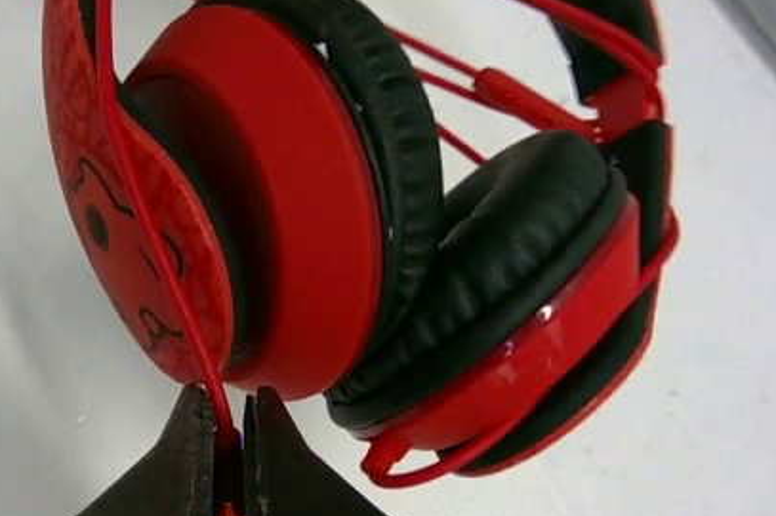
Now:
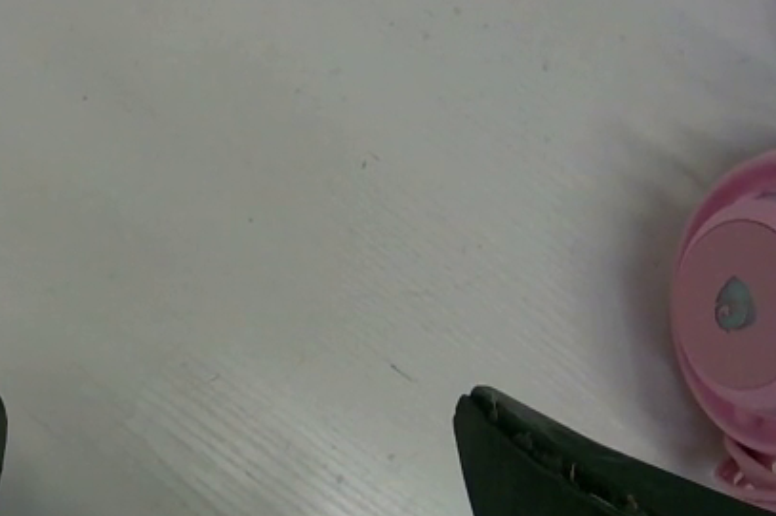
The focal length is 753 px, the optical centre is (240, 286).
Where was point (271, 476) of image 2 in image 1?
out of view
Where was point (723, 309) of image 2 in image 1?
out of view
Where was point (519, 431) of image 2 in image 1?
on the gripper
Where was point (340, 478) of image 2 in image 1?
out of view
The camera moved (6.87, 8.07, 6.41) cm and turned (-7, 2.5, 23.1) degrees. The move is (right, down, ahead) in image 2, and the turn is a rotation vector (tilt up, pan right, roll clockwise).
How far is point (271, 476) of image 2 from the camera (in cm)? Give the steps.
Match in image 1: out of view, so can't triangulate
Estimated depth: about 25.2 cm
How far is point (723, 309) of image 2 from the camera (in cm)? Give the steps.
Match in image 1: out of view, so can't triangulate
Estimated depth: about 23.6 cm
